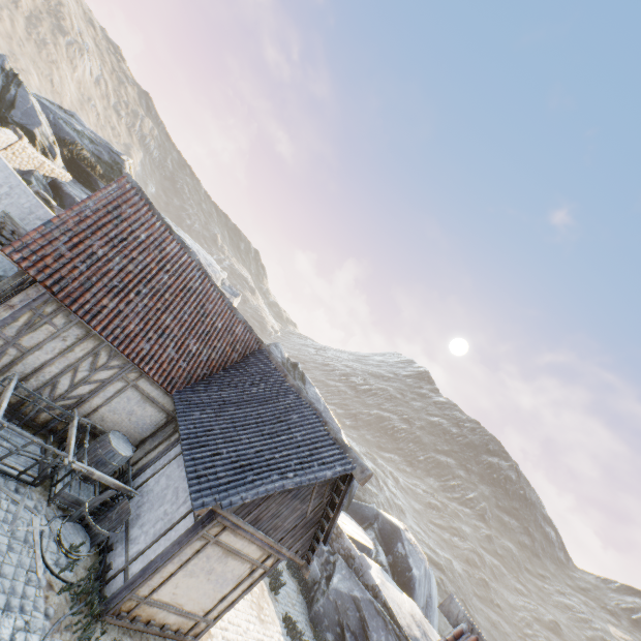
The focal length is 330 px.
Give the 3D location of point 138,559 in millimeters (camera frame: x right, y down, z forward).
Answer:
(-4083, 5362, 7460)

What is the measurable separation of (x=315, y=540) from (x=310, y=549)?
0.37 m

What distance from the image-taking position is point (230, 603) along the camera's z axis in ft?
28.3

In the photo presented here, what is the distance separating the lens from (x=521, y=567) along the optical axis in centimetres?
6692

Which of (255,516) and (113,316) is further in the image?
(113,316)

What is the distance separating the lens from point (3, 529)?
21.1 feet

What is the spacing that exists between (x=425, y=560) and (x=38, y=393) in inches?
1140

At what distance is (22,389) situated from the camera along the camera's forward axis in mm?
8327

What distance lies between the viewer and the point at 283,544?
29.1ft

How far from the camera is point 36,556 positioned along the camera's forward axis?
21.6 feet

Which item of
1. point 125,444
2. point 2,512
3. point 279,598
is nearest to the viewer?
point 2,512

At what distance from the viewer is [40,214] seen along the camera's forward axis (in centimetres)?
1210

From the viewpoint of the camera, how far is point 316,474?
7.97 metres

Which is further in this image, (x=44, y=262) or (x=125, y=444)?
(x=125, y=444)

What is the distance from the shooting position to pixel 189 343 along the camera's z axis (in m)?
11.0

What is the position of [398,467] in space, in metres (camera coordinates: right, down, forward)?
(18.72, 35.40, 79.55)

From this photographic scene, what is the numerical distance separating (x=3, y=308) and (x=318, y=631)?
17.1 m

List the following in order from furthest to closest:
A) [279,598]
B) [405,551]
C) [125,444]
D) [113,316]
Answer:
1. [405,551]
2. [279,598]
3. [125,444]
4. [113,316]

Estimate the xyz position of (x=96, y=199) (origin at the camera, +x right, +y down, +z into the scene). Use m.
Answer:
(-6.18, -3.34, 9.12)

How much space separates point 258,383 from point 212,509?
15.4 ft

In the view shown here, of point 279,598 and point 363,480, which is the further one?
point 279,598

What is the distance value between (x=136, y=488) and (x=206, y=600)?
3.30 metres

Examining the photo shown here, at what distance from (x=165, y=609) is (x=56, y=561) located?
2608 mm
